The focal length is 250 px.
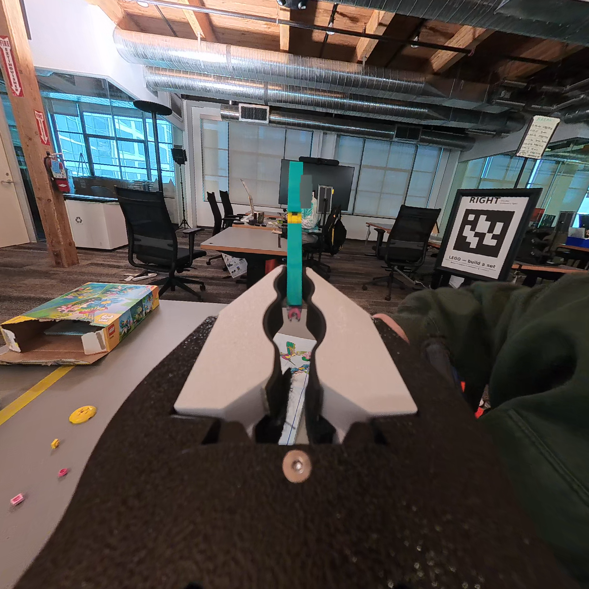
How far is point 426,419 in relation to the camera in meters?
0.06

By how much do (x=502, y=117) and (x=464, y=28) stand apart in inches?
95.54

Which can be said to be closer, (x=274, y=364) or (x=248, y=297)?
(x=274, y=364)

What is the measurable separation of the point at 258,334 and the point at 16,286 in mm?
3520

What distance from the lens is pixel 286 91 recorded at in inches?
177.22

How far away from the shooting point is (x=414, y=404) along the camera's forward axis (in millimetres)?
65

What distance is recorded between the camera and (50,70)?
3440 mm

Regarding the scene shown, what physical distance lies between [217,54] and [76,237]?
136.90 inches

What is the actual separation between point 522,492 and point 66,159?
673.1 cm

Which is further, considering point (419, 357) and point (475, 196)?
point (475, 196)

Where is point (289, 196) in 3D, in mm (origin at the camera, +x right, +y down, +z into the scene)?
(-3, -55, 140)

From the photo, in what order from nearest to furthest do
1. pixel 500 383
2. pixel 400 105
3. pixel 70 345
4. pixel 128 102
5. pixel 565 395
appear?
pixel 565 395, pixel 500 383, pixel 70 345, pixel 128 102, pixel 400 105

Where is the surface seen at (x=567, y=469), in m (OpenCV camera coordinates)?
(0.237, 0.152, 0.214)

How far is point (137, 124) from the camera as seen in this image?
471.5 cm

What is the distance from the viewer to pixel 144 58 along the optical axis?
3698 millimetres

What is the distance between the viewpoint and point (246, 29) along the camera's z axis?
389.4 cm

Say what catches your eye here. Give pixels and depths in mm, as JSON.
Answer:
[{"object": "open lego box", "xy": [79, 315], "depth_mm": 529}, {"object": "grey table", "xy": [38, 424], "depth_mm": 358}, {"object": "long teal lego strip", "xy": [294, 232], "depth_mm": 136}, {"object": "green sleeve", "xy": [510, 350], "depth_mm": 311}]

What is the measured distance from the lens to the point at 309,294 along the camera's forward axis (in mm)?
117
